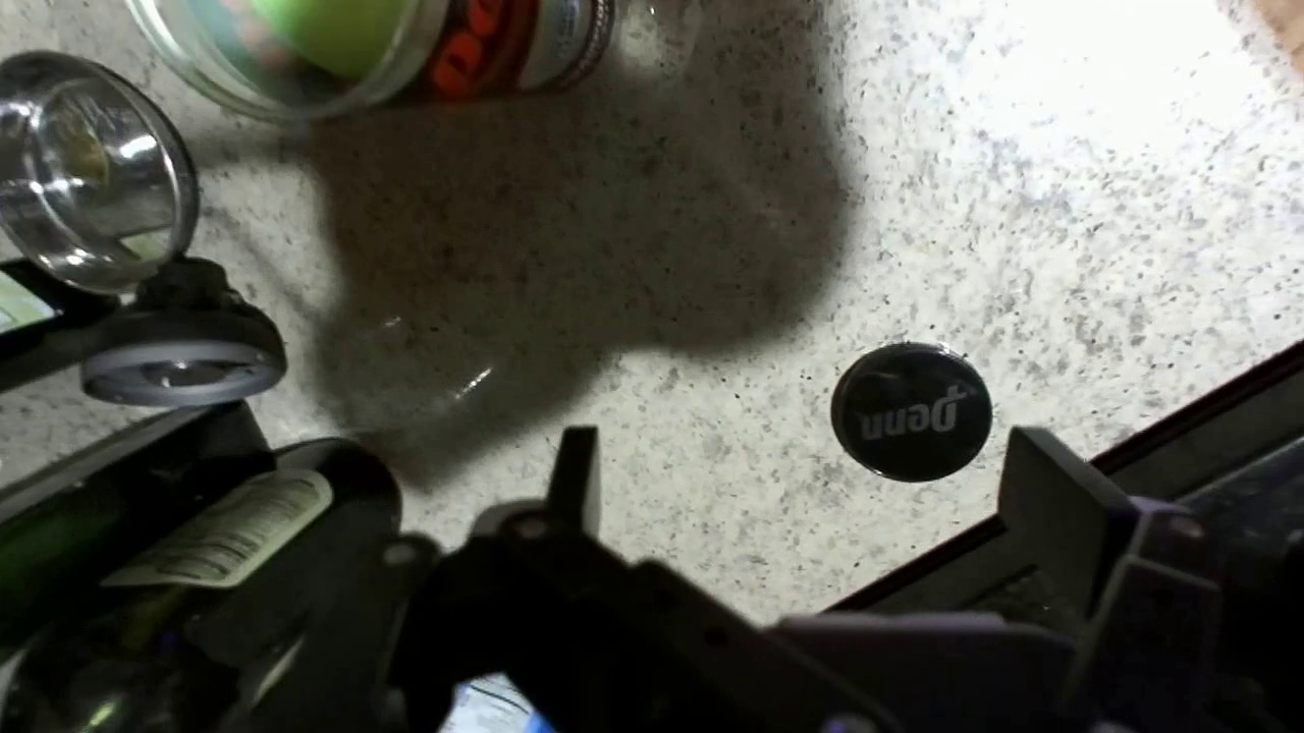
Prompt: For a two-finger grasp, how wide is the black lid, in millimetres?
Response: 80 millimetres

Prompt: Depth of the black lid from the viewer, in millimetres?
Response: 386 millimetres

